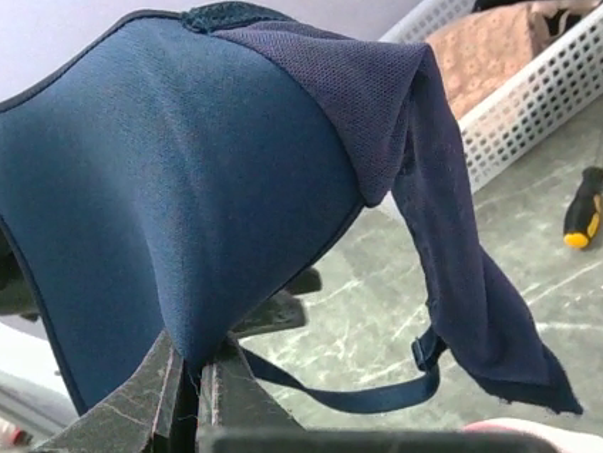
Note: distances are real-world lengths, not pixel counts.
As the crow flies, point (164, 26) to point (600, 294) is 46.8 cm.
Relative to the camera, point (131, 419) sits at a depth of 8.4 cm.
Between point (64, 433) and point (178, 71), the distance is 7.5 cm.
